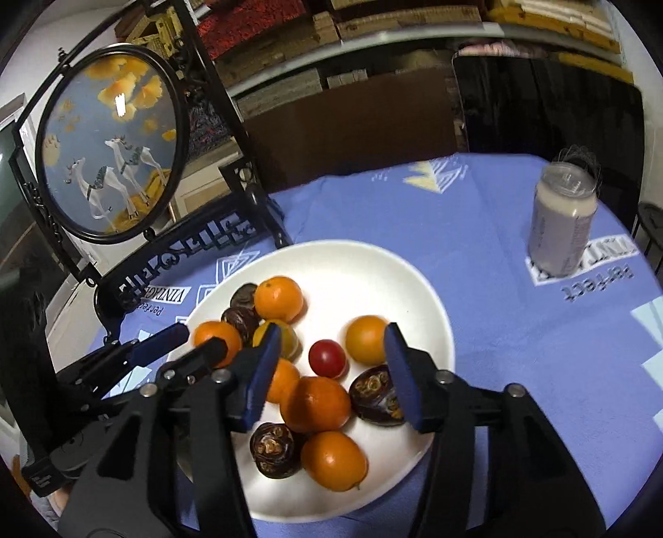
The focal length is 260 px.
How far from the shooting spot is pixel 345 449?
0.112 m

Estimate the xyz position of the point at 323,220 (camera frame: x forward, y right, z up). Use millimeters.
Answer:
(361, -13, 60)

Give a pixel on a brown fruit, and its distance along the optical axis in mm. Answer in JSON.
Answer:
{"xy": [375, 392], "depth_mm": 140}

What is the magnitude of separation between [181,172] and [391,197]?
29.6cm

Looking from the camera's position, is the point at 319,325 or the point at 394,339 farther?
the point at 319,325

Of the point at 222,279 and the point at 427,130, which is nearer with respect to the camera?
the point at 222,279

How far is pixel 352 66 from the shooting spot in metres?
0.758

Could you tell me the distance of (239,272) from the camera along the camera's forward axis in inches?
10.73

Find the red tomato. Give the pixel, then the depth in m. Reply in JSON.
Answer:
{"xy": [326, 357], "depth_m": 0.169}

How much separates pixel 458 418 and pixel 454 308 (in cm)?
15.5

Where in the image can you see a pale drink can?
[563,219]

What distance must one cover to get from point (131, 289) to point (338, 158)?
853mm

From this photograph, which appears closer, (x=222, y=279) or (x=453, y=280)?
(x=453, y=280)

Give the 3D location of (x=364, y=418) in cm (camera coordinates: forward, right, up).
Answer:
(13.6, 2.0, -9.7)

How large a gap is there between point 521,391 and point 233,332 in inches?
7.85

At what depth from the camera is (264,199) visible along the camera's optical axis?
0.326 meters

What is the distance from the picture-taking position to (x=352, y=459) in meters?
0.107

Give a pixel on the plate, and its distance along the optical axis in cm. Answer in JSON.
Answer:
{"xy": [414, 289], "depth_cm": 18.9}

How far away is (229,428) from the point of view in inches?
2.38

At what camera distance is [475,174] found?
0.319 m

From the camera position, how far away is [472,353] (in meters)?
0.161
